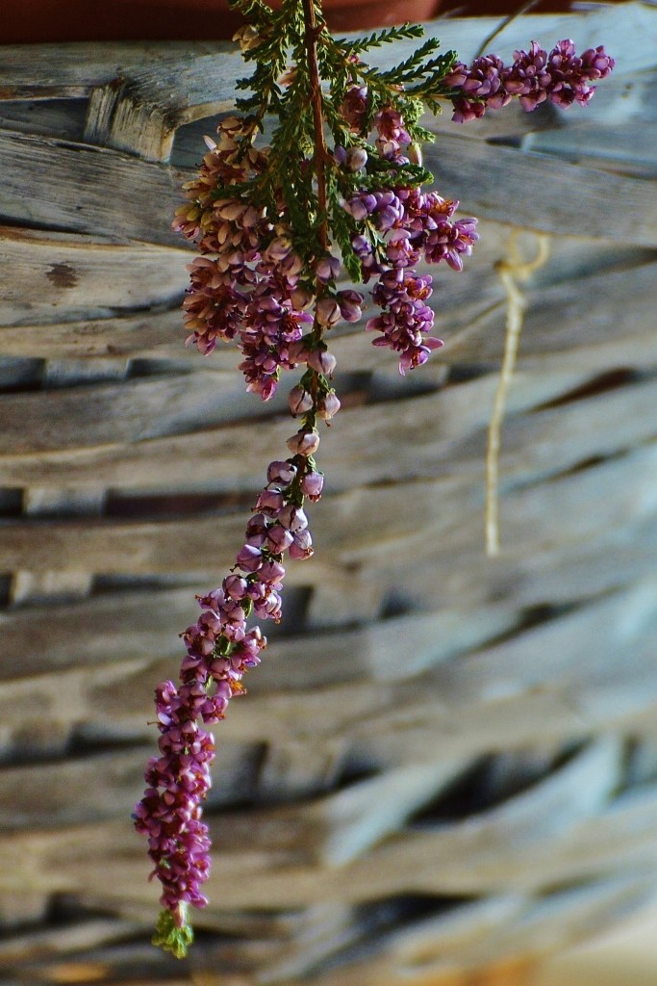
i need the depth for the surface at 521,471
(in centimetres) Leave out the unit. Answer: 25.5
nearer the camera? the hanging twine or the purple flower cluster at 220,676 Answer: purple flower cluster
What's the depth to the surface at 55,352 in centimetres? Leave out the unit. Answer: 22.3
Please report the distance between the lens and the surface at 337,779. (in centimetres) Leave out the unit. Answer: 26.5
